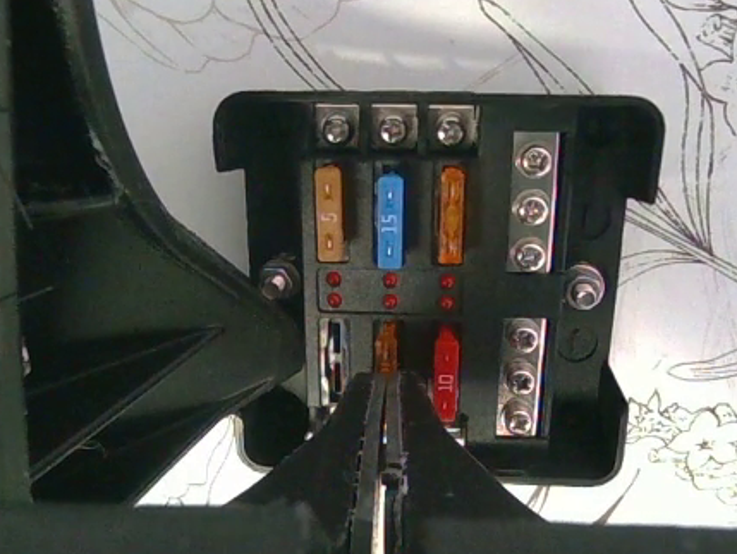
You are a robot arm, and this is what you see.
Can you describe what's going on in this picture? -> A black fuse box holding several coloured blade fuses sits on a white surface with line drawings of flowers and leaves. Rows of metal screw terminals run along its top and right side. Dark gripper parts reach in from the left and bottom, covering part of the box.
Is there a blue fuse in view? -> Yes, there is a blue fuse in the middle of the upper row.
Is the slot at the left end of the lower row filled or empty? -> Empty, with no fuse in it
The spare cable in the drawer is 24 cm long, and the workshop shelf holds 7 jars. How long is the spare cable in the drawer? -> 24 cm
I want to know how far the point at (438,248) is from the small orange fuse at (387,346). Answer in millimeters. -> about 25 millimetres
